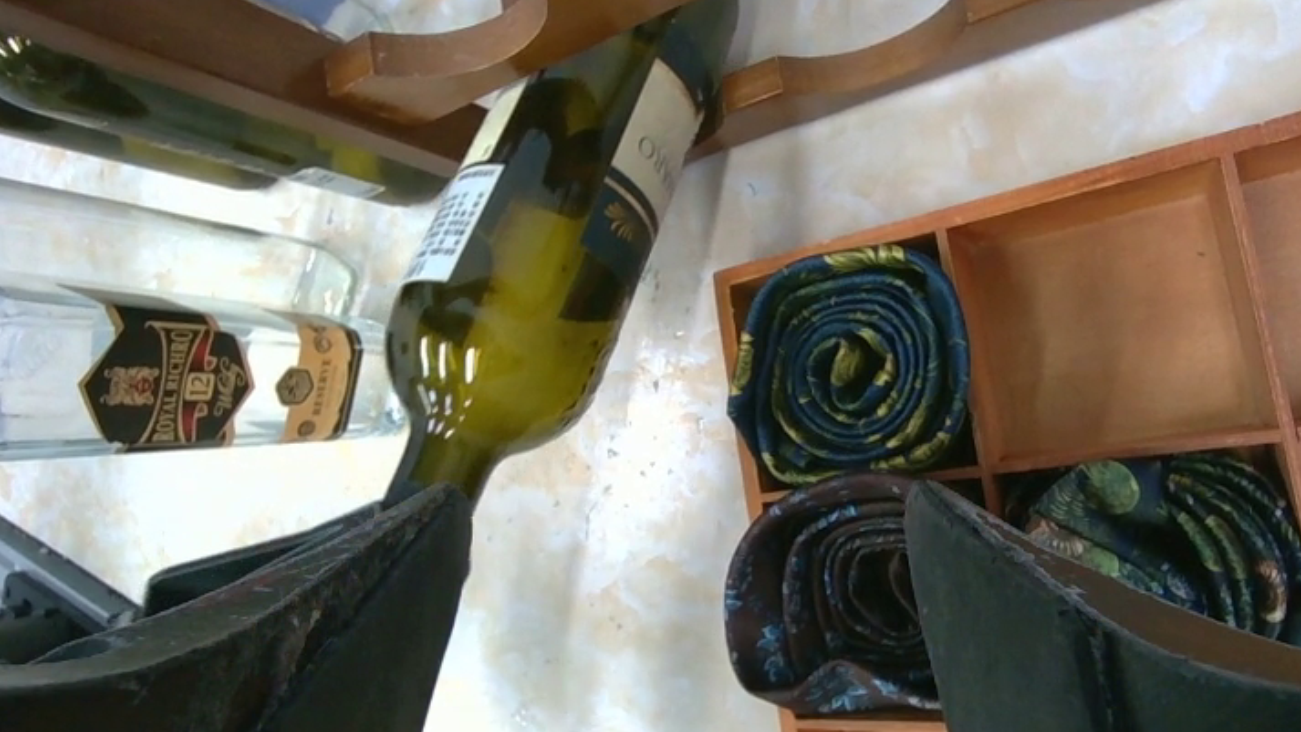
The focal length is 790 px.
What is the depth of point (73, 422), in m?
0.308
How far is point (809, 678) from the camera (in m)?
0.272
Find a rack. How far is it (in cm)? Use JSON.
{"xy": [1221, 298], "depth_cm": 26.6}
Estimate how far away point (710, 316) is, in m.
0.363
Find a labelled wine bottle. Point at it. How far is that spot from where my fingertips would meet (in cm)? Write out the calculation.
Where the fingertips would meet: at (687, 499), depth: about 14.9 cm
Labelled wine bottle: at (81, 367), depth: about 30.5 cm
Forward = object depth - fingertip depth = 30.5 - 14.9 = 15.6 cm
Right of the fingertips: about -24.1 cm
Down from the fingertips: about -2.9 cm
Distance = sqrt(forward^2 + right^2 + down^2) = sqrt(15.6^2 + (-24.1)^2 + (-2.9)^2) = 28.9 cm
